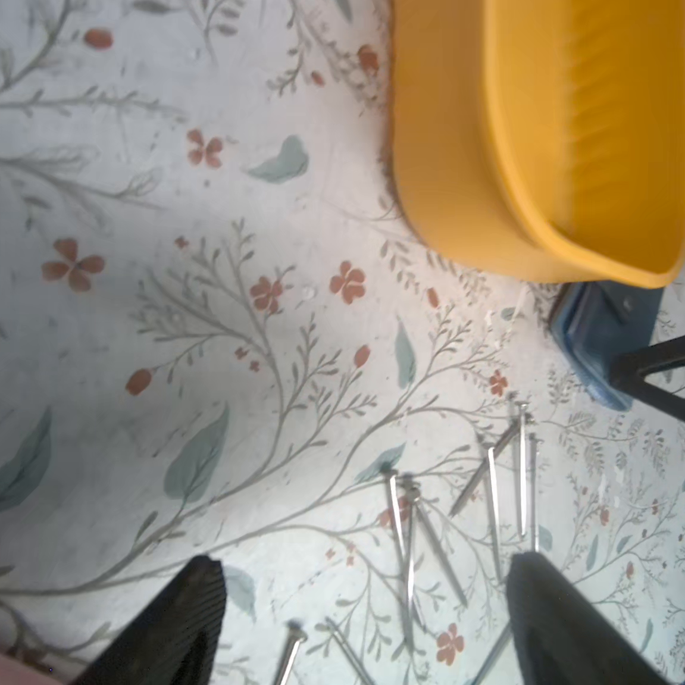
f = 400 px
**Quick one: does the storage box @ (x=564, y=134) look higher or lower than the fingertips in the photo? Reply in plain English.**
The storage box @ (x=564, y=134) is higher in the photo.

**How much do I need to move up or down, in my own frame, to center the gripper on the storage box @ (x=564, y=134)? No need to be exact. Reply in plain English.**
Should be 9 cm up.

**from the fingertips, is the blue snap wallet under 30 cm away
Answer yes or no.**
Yes

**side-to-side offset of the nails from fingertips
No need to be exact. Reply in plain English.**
Just about 7 cm to the right.

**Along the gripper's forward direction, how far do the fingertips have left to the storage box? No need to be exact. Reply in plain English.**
22 cm along the approach axis.

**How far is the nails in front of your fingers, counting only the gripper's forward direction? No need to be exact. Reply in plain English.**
Roughly 9 cm ahead of the tips.

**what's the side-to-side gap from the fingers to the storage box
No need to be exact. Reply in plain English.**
Looks like 13 cm to the right.

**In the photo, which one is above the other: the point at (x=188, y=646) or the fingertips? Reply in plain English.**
In the photo, the fingertips are above the point at (x=188, y=646).

